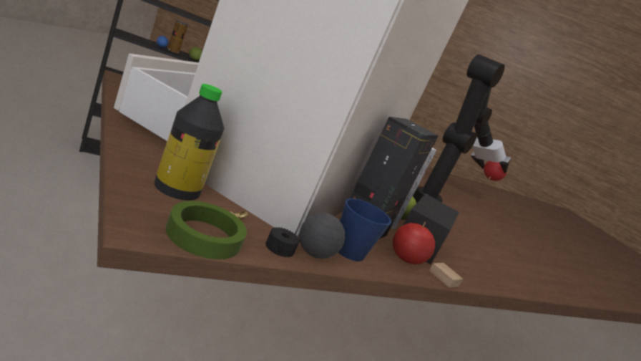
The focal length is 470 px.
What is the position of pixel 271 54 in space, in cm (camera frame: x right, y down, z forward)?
(-7.1, -18.3, 68.5)

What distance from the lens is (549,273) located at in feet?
3.56

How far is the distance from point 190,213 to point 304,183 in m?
0.17

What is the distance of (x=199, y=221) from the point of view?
0.65m

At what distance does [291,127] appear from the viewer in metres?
0.69

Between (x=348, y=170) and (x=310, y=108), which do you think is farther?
(x=348, y=170)

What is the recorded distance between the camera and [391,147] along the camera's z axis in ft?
2.56

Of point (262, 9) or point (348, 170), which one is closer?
point (262, 9)

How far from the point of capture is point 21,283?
124.7 centimetres

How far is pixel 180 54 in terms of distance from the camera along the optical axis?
2.08 meters

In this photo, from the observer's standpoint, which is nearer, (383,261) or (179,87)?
(383,261)

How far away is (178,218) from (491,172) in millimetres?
1146

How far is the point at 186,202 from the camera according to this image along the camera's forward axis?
630mm

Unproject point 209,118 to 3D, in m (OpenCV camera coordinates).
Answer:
(-0.153, -0.086, 0.653)

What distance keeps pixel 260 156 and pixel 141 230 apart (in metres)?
0.21

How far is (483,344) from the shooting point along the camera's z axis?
6.453ft

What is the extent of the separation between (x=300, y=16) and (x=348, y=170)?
0.851ft

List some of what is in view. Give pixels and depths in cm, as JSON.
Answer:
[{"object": "ball", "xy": [322, 236], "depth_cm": 65.3}, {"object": "gear", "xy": [282, 242], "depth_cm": 64.6}, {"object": "block", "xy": [446, 275], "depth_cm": 79.1}, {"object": "box", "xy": [394, 165], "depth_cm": 78.0}]
